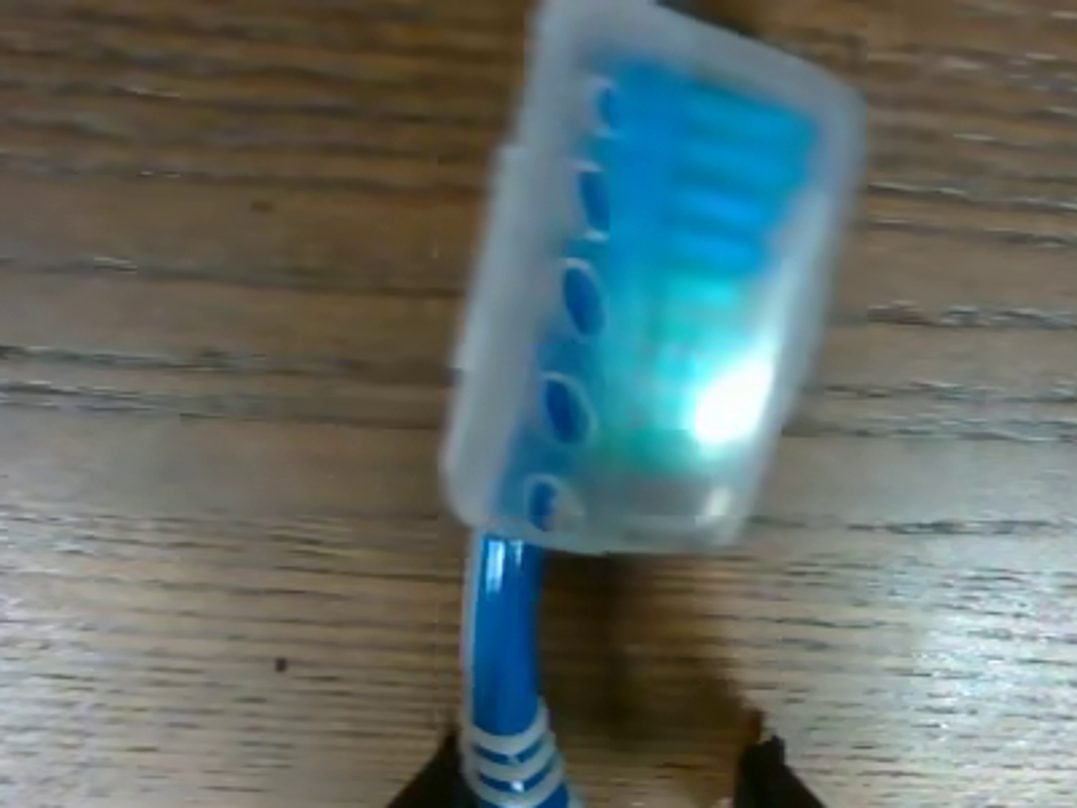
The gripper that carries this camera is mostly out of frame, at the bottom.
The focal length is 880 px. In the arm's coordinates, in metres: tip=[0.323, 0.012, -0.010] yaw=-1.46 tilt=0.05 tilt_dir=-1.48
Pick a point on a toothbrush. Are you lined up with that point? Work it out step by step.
Toothbrush: pixel (508, 704)
Going straight down, the gripper lands at: (601, 777)
Error right in the picture ≈ -0.009 m
Error up in the picture ≈ 0.016 m
Picture right, in the arm's axes = (cos(yaw), sin(yaw)) = (cos(-1.46), sin(-1.46)) = (0.111, -0.994)
Picture up, in the arm's axes = (-sin(yaw), cos(yaw)) = (0.994, 0.111)
Move = error right * picture right + error up * picture up = -0.009 * (0.111, -0.994) + 0.016 * (0.994, 0.111) = (0.015, 0.011) m
New position = tip + move = (0.323, 0.012) + (0.015, 0.011) = (0.338, 0.023) m
Distance to move = sqrt(0.015^2 + 0.011^2) = 0.019 m
Lined up (within 0.02 m)? 0.019 < 0.02, so yes
